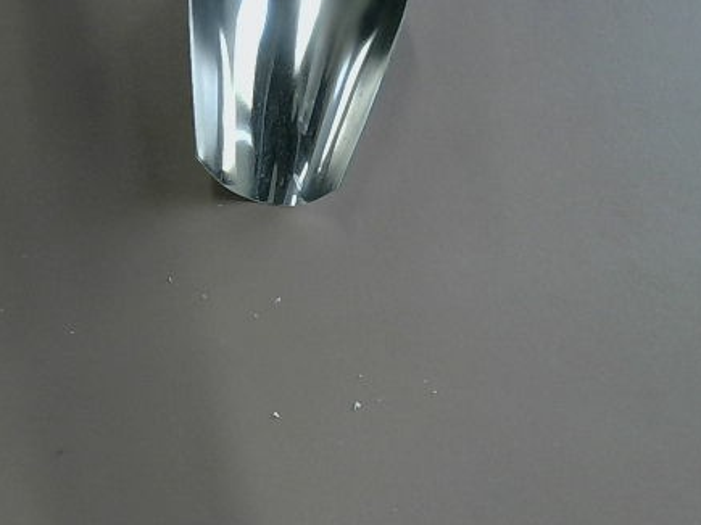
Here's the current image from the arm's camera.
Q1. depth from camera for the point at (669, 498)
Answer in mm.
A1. 369 mm

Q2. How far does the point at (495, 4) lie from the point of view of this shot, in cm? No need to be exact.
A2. 37 cm

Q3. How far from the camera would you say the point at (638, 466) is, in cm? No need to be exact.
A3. 37 cm

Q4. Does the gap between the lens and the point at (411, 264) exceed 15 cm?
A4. Yes

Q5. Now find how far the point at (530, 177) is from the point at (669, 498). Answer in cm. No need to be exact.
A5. 17 cm

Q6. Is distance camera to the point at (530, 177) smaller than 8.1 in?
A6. No

